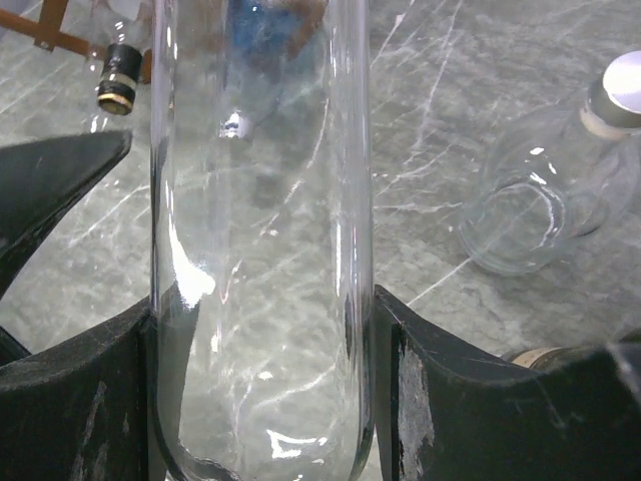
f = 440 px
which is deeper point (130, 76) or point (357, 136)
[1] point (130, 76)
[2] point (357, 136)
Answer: 1
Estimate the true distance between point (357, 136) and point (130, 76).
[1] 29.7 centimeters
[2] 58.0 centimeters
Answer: 1
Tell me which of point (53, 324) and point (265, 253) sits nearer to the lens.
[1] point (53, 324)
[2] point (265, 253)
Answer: 2
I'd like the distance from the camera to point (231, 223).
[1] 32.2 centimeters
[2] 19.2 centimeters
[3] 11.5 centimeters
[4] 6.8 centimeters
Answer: 3
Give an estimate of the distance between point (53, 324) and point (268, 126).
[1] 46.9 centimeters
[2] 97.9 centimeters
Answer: 1
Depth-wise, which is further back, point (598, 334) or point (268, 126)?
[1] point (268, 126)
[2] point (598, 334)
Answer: 2
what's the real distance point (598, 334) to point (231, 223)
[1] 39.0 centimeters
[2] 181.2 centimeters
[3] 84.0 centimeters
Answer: 1
